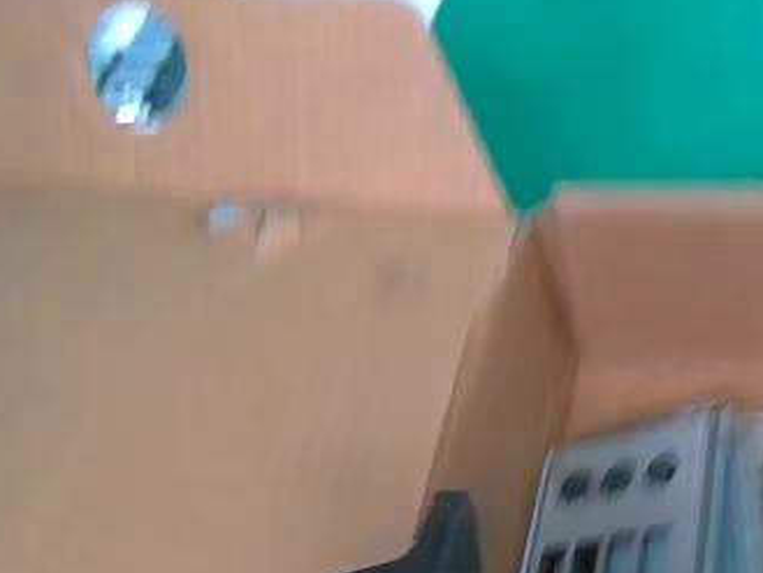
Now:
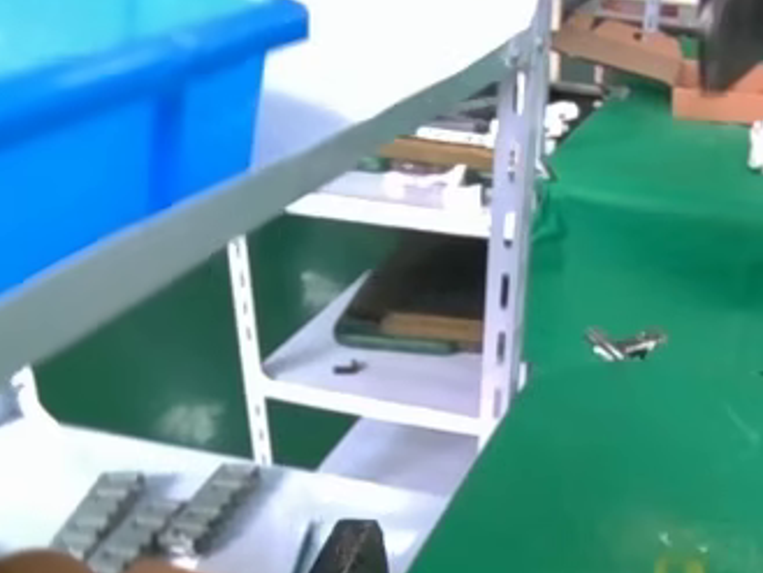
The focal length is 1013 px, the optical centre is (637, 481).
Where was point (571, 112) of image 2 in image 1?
out of view
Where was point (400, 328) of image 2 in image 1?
out of view
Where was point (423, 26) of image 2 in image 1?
out of view
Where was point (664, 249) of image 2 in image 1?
out of view
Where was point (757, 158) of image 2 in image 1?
out of view
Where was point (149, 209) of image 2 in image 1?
out of view
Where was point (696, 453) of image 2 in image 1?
out of view
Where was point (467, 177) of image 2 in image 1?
out of view
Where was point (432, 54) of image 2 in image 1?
out of view
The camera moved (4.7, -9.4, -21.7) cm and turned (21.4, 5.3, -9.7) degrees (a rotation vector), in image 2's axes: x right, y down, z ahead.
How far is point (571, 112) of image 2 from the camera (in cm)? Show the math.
Match in image 1: out of view, so can't triangulate
Estimated depth: about 160.8 cm
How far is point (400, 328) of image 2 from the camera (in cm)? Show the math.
Match in image 1: out of view, so can't triangulate
Estimated depth: about 185.6 cm
